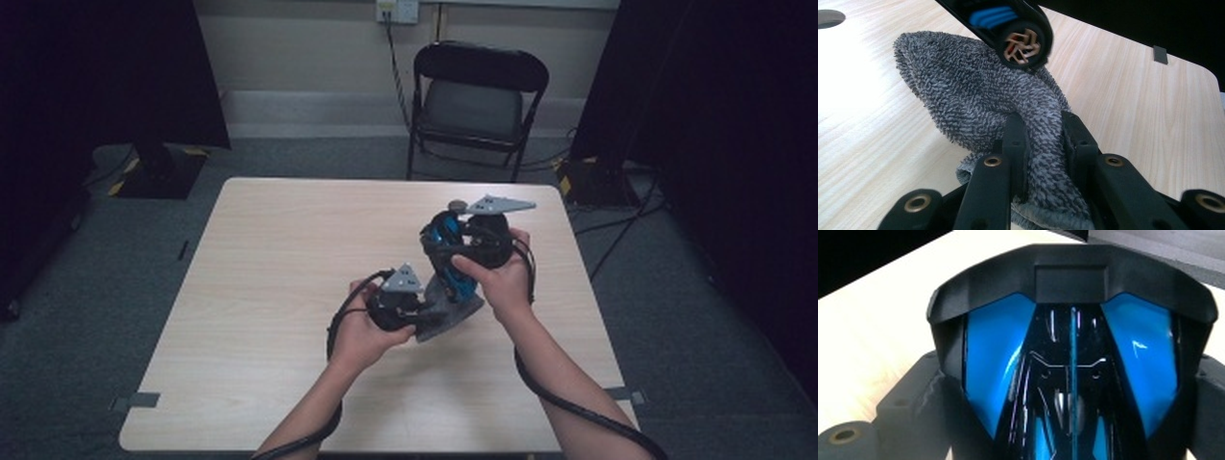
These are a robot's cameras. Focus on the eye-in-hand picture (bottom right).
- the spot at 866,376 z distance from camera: 0.359 metres
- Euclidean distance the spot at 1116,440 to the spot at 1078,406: 0.012 metres
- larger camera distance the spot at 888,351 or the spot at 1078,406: the spot at 888,351
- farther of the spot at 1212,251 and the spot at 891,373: the spot at 1212,251
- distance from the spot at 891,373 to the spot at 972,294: 0.315 metres
